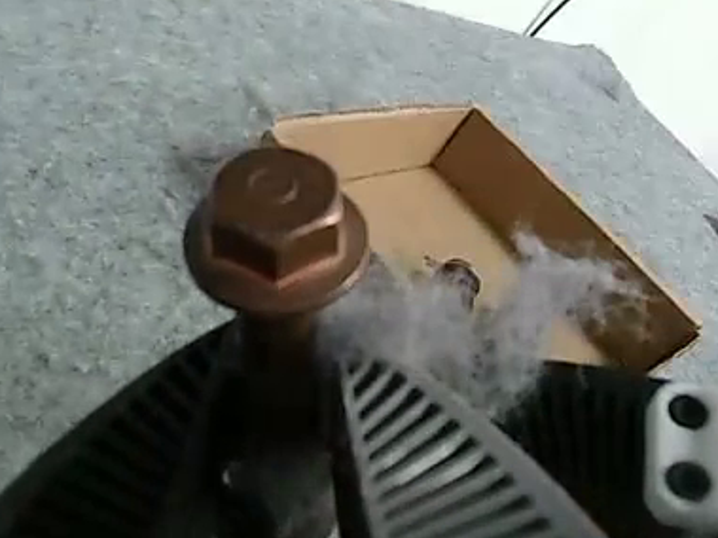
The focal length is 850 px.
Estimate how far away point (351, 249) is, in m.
0.109
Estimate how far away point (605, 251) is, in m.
0.436
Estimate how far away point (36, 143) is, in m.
0.329
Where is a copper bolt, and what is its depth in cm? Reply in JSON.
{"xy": [277, 233], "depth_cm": 9.8}
